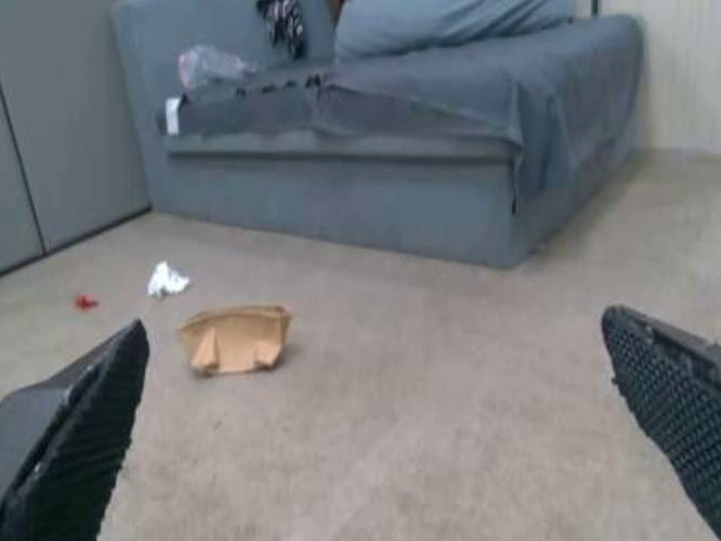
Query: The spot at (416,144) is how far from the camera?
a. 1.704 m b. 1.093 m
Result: b
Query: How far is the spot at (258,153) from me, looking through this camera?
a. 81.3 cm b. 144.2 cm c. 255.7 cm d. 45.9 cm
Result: b
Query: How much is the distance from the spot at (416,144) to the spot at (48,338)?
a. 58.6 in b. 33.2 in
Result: b
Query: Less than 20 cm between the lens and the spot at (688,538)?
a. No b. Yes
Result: a
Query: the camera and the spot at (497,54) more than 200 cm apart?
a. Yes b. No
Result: b
